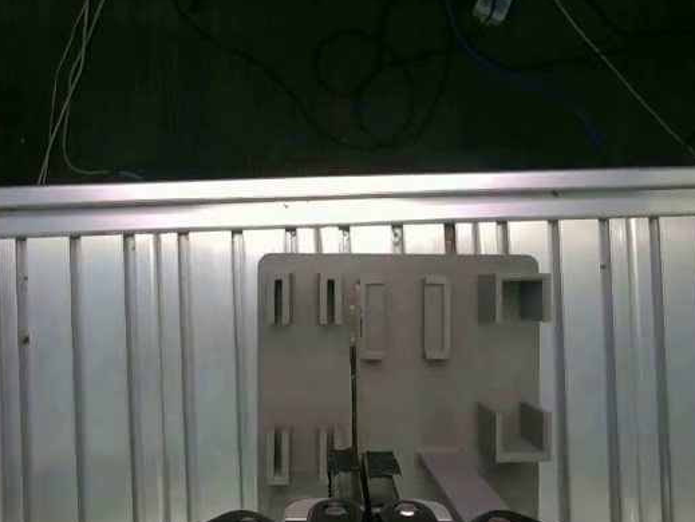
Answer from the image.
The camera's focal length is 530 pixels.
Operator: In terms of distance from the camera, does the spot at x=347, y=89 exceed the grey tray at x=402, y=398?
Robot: yes
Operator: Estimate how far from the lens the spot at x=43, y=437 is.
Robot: ~37.5 cm
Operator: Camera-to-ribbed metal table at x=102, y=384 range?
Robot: ~37.9 cm
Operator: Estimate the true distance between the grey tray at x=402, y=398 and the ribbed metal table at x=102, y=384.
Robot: ~22.0 cm
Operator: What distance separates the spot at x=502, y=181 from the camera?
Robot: ~40.7 cm
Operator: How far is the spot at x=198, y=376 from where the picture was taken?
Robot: ~38.5 cm
